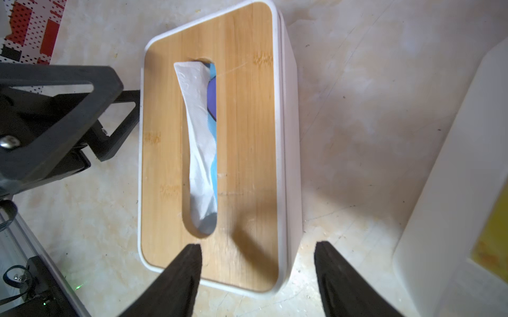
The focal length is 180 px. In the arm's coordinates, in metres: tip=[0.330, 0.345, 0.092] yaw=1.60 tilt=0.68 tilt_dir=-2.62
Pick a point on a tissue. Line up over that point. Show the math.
Tissue: at (193, 73)
Going straight down, the gripper lands at: (261, 251)
Error right in the image ≈ -0.051 m
Error up in the image ≈ 0.112 m
Image right, in the arm's axes = (cos(yaw), sin(yaw)) = (cos(1.60), sin(1.60)) = (-0.029, 1.000)
Image up, in the arm's axes = (-sin(yaw), cos(yaw)) = (-1.000, -0.029)
Move = error right · image right + error up · image up = -0.051 · (-0.029, 1.000) + 0.112 · (-1.000, -0.029) = (-0.111, -0.054) m
Target = tip + move = (0.330, 0.345) + (-0.111, -0.054) = (0.219, 0.291) m
Length of the move = √((-0.111)² + (-0.054)²) = 0.123 m
Already lined up (within 0.02 m)? 0.123 ≥ 0.02, so no
